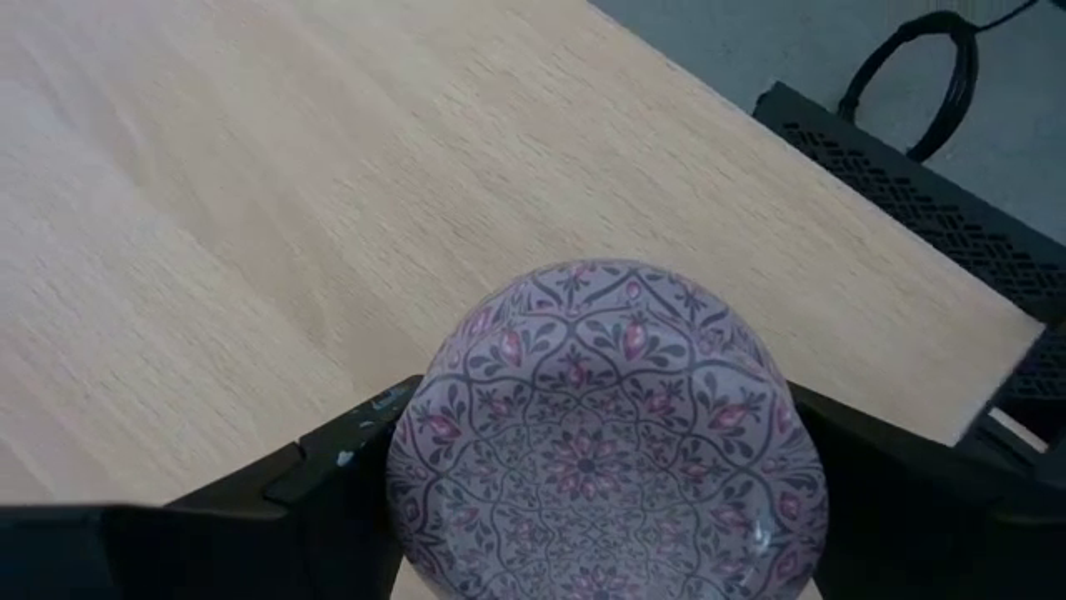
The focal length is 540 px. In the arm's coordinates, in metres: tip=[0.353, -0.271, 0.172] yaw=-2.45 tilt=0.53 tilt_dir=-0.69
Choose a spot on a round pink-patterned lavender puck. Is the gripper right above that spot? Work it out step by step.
Round pink-patterned lavender puck: at (608, 435)
Going straight down, the gripper lands at: (587, 394)
Offset right in the picture ≈ 0.003 m
Offset up in the picture ≈ -0.005 m
Picture right, in the arm's axes = (cos(yaw), sin(yaw)) = (cos(-2.45), sin(-2.45)) = (-0.770, -0.638)
Picture up, in the arm's axes = (-sin(yaw), cos(yaw)) = (0.638, -0.770)
Move = offset right × picture right + offset up × picture up = 0.003 × (-0.770, -0.638) + (-0.005) × (0.638, -0.770) = (-0.005, 0.002) m
Goal = tip + move = (0.353, -0.271) + (-0.005, 0.002) = (0.348, -0.269) m
Distance to move = √((-0.005)² + 0.002²) = 0.005 m
Lined up (within 0.02 m)? 0.005 < 0.02, so yes
